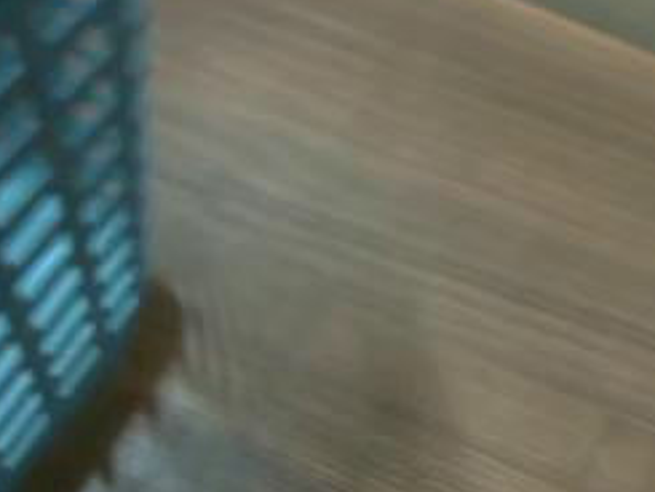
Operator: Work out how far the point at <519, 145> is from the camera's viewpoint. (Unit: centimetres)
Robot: roughly 54.8 centimetres
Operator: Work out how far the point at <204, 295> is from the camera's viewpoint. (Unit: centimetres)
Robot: roughly 47.6 centimetres
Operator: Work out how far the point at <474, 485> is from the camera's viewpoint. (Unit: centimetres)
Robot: roughly 41.8 centimetres
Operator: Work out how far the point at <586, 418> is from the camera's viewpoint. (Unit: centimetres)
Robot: roughly 44.1 centimetres
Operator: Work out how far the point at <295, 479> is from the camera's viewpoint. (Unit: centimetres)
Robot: roughly 41.8 centimetres
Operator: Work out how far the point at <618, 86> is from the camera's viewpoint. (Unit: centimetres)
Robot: roughly 58.2 centimetres
